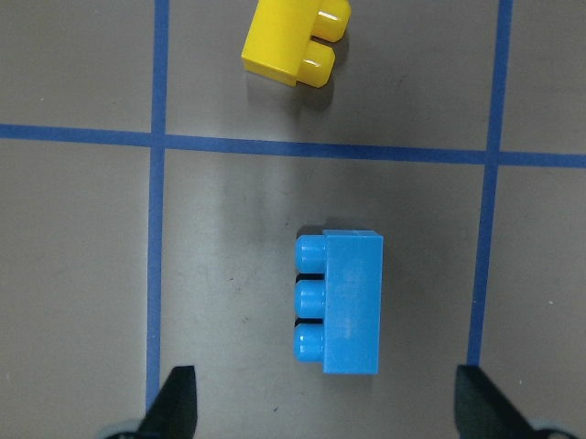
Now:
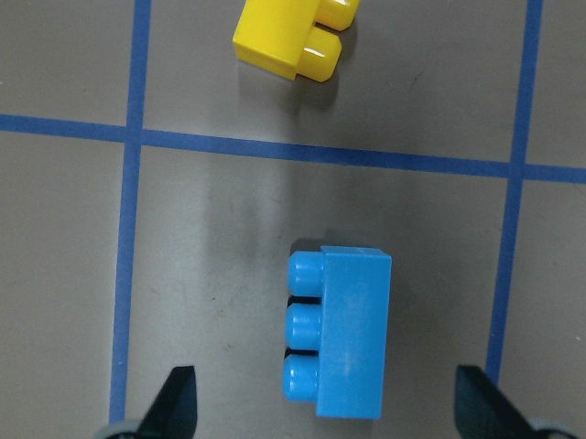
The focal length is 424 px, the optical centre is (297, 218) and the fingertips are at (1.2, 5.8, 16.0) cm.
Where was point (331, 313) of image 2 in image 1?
[333, 286]
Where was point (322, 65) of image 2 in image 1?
[319, 73]
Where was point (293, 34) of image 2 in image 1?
[293, 48]
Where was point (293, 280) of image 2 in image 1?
[300, 260]
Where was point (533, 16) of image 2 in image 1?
[504, 21]
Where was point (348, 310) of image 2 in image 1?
[347, 283]
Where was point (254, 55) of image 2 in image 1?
[259, 67]
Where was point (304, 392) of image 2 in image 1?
[312, 354]
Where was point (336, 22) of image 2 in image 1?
[330, 35]
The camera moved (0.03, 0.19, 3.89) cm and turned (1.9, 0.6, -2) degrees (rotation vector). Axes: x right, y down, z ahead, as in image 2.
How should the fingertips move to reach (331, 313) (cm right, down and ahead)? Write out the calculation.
Match in image 1: (333, 286)
Lens distortion: small
With the camera's turn undone = (333, 286) rotated by (-1.9, -0.6, 2) degrees = (326, 302)
Disparity in y = 302 - 313 = -11 px
Pixels from centre = 302 - 218 = 84 px
Depth = (focal length * move down - pixels from centre * move ahead) / disparity = (424 * 0.19 - 84 * 3.89) / (-11) = (80.56 - 326.76) / (-11) = -246.2 / (-11) = 22.4 cm
Right of the camera = (x - centre x) * depth / focal length = (331 - 297) * 22.4 / 424 = 1.8 cm
Down from the camera = (y - centre y) * depth / focal length = (313 - 218) * 22.4 / 424 = 5.0 cm
From the fingertips = (right, down, depth) - fingertips = (1.8, 5.0, 22.4) - (1.2, 5.8, 16.0) = (0.6, -0.8, 6.4) cm
Between the fingers? no
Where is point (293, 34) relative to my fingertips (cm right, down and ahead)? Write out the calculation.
Match in image 1: (293, 48)
Lens distortion: small
With the camera's turn undone = (293, 48) rotated by (-1.9, -0.6, 2) degrees = (294, 64)
Disparity in y = 64 - 34 = 30 px
Pixels from centre = 64 - 218 = -154 px
Depth = (focal length * move down - pixels from centre * move ahead) / disparity = (424 * 0.19 - (-154) * 3.89) / 30 = (80.56 - (-599.06)) / 30 = 679.62 / 30 = 22.7 cm
Right of the camera = (x - centre x) * depth / focal length = (293 - 297) * 22.7 / 424 = -0.2 cm
Down from the camera = (y - centre y) * depth / focal length = (34 - 218) * 22.7 / 424 = -9.9 cm
From the fingertips = (right, down, depth) - fingertips = (-0.2, -9.9, 22.7) - (1.2, 5.8, 16.0) = (-1.4, -15.7, 6.7) cm
Between the fingers? no
